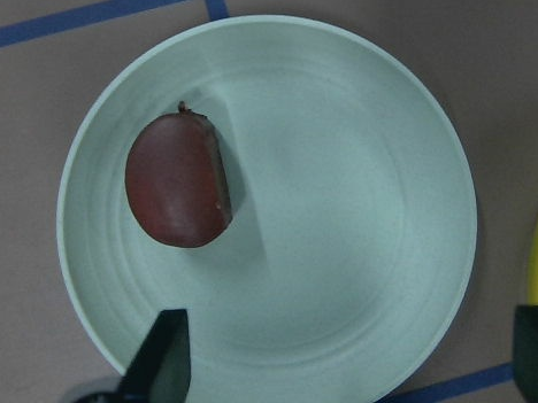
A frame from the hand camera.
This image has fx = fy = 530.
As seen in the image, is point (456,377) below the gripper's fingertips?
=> Yes.
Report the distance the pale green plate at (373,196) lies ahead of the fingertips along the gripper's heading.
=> 11.7 cm from the fingertips.
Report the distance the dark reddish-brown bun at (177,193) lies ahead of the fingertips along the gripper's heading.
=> 7.5 cm from the fingertips.
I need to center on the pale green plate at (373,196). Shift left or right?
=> Right!
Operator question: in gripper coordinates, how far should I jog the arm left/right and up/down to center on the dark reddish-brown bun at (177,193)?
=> Go 6.9 cm to the left and 2.2 cm up.
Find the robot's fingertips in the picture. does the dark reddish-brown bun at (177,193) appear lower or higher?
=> In the picture, the dark reddish-brown bun at (177,193) appears higher than the robot's fingertips.
